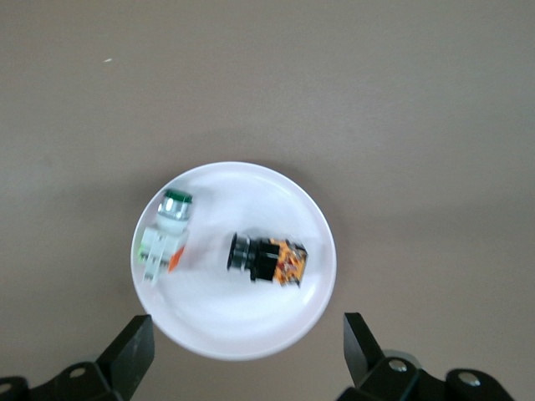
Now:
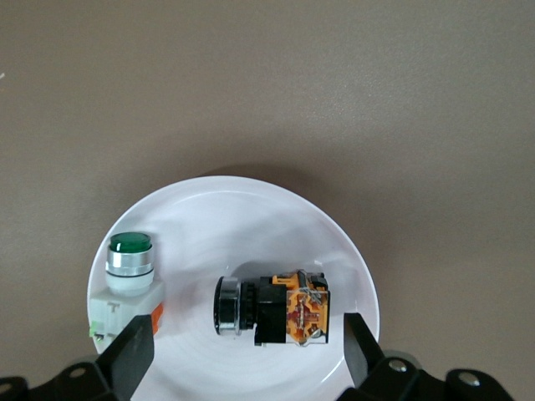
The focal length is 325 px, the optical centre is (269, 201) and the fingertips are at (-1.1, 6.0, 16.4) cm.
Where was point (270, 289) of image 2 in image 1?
[269, 245]
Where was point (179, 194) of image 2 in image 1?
[216, 170]
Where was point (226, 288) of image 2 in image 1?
[239, 240]
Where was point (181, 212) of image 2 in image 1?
[215, 184]
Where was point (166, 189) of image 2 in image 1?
[210, 165]
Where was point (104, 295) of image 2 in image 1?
[155, 227]
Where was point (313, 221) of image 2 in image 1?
[304, 208]
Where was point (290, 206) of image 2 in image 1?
[291, 195]
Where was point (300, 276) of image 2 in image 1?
[287, 242]
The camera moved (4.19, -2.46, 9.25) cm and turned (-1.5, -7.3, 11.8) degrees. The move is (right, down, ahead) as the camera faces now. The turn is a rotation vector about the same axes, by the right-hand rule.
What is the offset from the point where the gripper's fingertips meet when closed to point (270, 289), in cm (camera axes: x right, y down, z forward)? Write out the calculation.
Match in image 1: (269, 245)
Lens distortion: small
Without the rotation = (269, 245) rotated by (1.5, 7.3, -11.8) degrees = (319, 232)
Disparity in y = 232 − 289 = -57 px
Pixels from centre = 232 − 201 = 31 px
Depth = (focal length × move down − pixels from centre × move ahead) ÷ disparity = (325 × (-2.46) − 31 × 9.25) ÷ (-57) = (-799.5 − 286.75) ÷ (-57) = -1086.25 ÷ (-57) = 19.1 cm
Right of the camera = (x − centre x) × depth ÷ focal length = (270 − 269) × 19.1 ÷ 325 = 0.1 cm
Down from the camera = (y − centre y) × depth ÷ focal length = (289 − 201) × 19.1 ÷ 325 = 5.2 cm
Offset = (right, down, depth) − fingertips = (0.1, 5.2, 19.1) − (-1.1, 6.0, 16.4) = (1.2, -0.8, 2.7) cm
If I closed now, would that point be between the fingertips? no
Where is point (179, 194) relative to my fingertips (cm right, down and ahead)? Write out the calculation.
Match in image 1: (216, 170)
Lens distortion: small
Without the rotation = (216, 170) rotated by (1.5, 7.3, -11.8) degrees = (252, 169)
Disparity in x = 252 − 179 = 73 px
Pixels from centre = 252 − 269 = -17 px
Depth = (focal length × move right − pixels from centre × move ahead) ÷ disparity = (325 × 4.19 − (-17) × 9.25) ÷ 73 = (1361.75 − (-157.25)) ÷ 73 = 1519 ÷ 73 = 20.8 cm
Right of the camera = (x − centre x) × depth ÷ focal length = (179 − 269) × 20.8 ÷ 325 = -5.8 cm
Down from the camera = (y − centre y) × depth ÷ focal length = (194 − 201) × 20.8 ÷ 325 = -0.4 cm
Offset = (right, down, depth) − fingertips = (-5.8, -0.4, 20.8) − (-1.1, 6.0, 16.4) = (-4.7, -6.4, 4.4) cm
If I closed now, would that point be between the fingertips? no
